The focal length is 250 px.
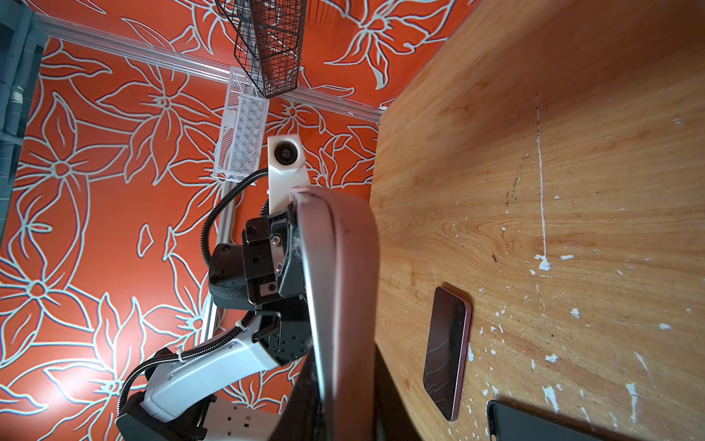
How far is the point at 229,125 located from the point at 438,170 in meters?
0.49

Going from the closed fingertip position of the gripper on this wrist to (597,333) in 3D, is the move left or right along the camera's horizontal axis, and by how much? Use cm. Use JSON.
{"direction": "right", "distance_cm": 19.6}

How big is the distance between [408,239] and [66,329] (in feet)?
2.94

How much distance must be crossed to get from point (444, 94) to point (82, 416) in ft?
3.72

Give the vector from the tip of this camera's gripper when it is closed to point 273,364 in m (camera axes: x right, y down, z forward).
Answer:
(-0.085, 0.120, 0.203)

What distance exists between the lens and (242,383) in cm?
73.1

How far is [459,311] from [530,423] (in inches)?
4.56

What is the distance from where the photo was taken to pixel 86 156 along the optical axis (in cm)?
66.5

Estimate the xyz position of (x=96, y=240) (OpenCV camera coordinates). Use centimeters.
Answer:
(-66.7, 6.9, 66.4)

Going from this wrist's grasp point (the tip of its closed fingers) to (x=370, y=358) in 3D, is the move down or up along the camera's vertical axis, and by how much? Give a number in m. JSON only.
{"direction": "up", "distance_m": 0.017}

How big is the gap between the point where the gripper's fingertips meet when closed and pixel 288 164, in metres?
0.18

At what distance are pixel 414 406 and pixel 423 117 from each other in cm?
50.0

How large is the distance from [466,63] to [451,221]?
243 millimetres

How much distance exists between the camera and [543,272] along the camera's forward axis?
23.5 cm

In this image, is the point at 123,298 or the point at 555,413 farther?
the point at 123,298

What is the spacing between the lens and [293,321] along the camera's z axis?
28.0 centimetres

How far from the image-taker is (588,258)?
0.663 feet

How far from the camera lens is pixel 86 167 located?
26.16 inches

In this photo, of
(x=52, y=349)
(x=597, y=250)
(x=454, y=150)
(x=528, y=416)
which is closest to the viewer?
(x=597, y=250)

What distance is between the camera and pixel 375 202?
0.73 m

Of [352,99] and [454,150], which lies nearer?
[454,150]

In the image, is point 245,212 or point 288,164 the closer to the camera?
point 288,164

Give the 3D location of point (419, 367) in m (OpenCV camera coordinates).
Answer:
(0.122, 0.235, 0.403)

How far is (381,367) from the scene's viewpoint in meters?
0.08

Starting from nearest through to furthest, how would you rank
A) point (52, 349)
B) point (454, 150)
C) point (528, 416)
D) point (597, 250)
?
point (597, 250) < point (528, 416) < point (454, 150) < point (52, 349)

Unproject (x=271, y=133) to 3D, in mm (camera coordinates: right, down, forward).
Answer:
(-229, -237, 779)

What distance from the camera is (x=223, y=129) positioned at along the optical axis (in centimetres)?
59.4
